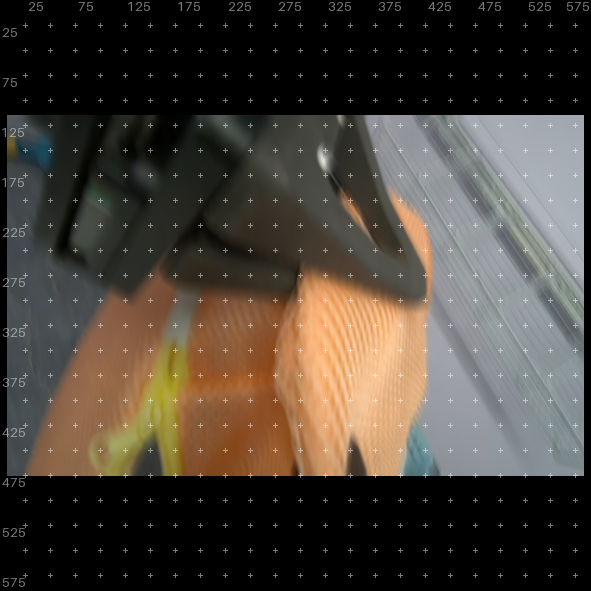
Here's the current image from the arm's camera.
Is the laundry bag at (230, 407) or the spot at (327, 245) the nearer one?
The spot at (327, 245).
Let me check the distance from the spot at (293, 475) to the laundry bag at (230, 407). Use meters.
0.039 m.
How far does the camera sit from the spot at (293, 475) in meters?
0.081 m.
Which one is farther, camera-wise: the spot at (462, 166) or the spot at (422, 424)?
The spot at (422, 424).
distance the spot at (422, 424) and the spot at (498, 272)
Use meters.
0.336 m.
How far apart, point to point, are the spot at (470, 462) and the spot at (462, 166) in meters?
0.546 m.
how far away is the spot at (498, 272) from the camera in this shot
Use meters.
0.554 m.
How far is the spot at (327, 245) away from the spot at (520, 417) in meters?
0.668 m.
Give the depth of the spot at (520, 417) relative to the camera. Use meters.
0.561 m.
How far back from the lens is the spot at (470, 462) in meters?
0.620 m.
